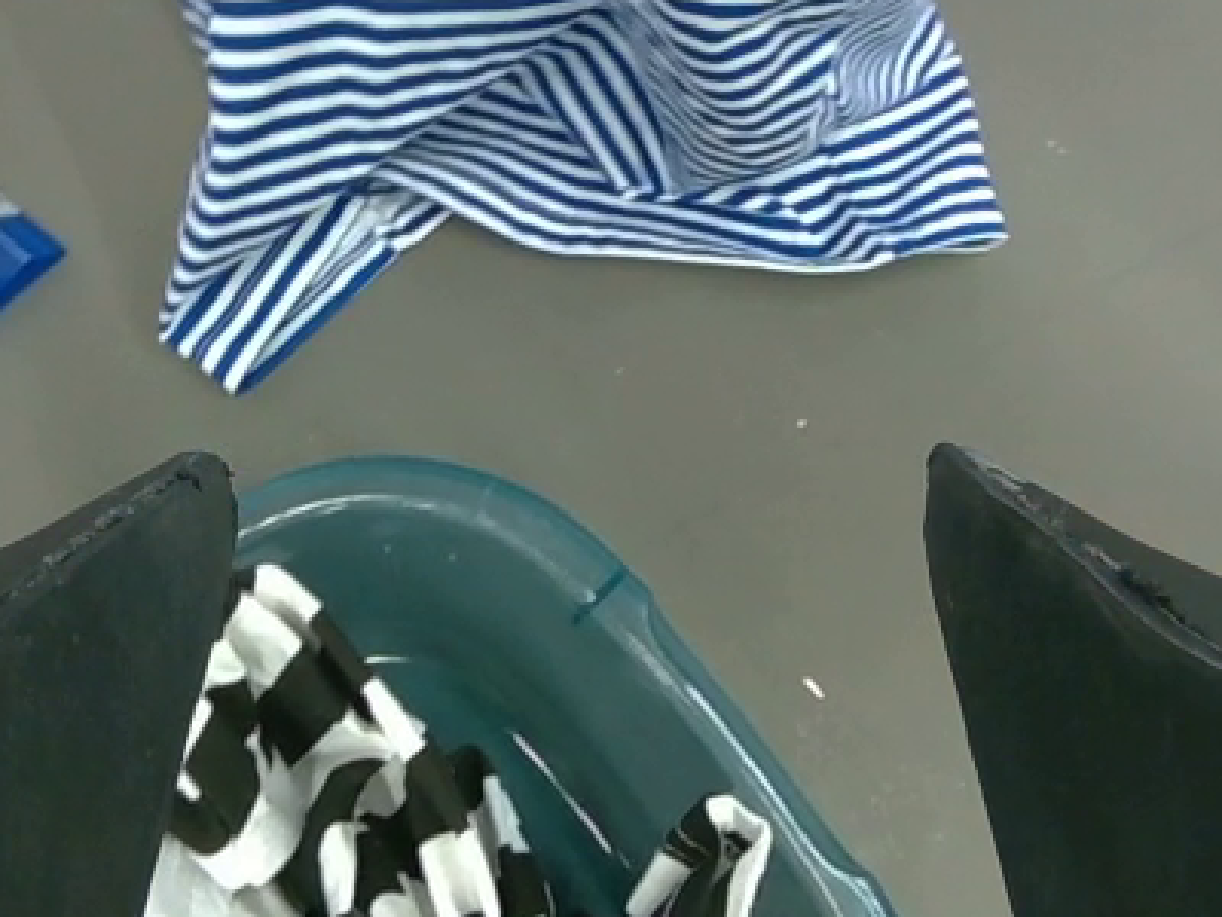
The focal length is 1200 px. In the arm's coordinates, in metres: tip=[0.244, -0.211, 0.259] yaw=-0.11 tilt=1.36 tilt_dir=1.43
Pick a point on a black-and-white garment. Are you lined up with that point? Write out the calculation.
Black-and-white garment: at (349, 900)
Going straight down, the gripper lands at: (496, 753)
Gap right in the image: about -0.035 m
Gap up in the image: about -0.042 m
Image right, in the arm's axes = (cos(yaw), sin(yaw)) = (cos(-0.11), sin(-0.11)) = (0.994, -0.110)
Image up, in the arm's axes = (-sin(yaw), cos(yaw)) = (0.110, 0.994)
Move = gap right * image right + gap up * image up = -0.035 * (0.994, -0.110) + (-0.042) * (0.110, 0.994) = (-0.039, -0.038) m
Target = tip + move = (0.244, -0.211) + (-0.039, -0.038) = (0.205, -0.249) m
Distance to move = sqrt((-0.039)^2 + (-0.038)^2) = 0.054 m
Lined up (within 0.02 m)? 0.054 >= 0.02, so no
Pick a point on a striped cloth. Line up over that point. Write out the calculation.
Striped cloth: at (667, 44)
Going straight down, the gripper lands at: (496, 753)
Gap right in the image: about 0.035 m
Gap up in the image: about 0.161 m
Image right, in the arm's axes = (cos(yaw), sin(yaw)) = (cos(-0.11), sin(-0.11)) = (0.994, -0.110)
Image up, in the arm's axes = (-sin(yaw), cos(yaw)) = (0.110, 0.994)
Move = gap right * image right + gap up * image up = 0.035 * (0.994, -0.110) + 0.161 * (0.110, 0.994) = (0.053, 0.156) m
Target = tip + move = (0.244, -0.211) + (0.053, 0.156) = (0.297, -0.055) m
Distance to move = sqrt(0.053^2 + 0.156^2) = 0.165 m
Lined up to begin with (within 0.02 m)? 0.165 >= 0.02, so no
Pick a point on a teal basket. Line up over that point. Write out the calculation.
Teal basket: at (526, 643)
Going straight down, the gripper lands at: (496, 753)
Gap right in the image: about 0.005 m
Gap up in the image: about 0.022 m
Image right, in the arm's axes = (cos(yaw), sin(yaw)) = (cos(-0.11), sin(-0.11)) = (0.994, -0.110)
Image up, in the arm's axes = (-sin(yaw), cos(yaw)) = (0.110, 0.994)
Move = gap right * image right + gap up * image up = 0.005 * (0.994, -0.110) + 0.022 * (0.110, 0.994) = (0.007, 0.021) m
Target = tip + move = (0.244, -0.211) + (0.007, 0.021) = (0.251, -0.190) m
Distance to move = sqrt(0.007^2 + 0.021^2) = 0.022 m
Lined up to begin with (within 0.02 m)? 0.022 >= 0.02, so no
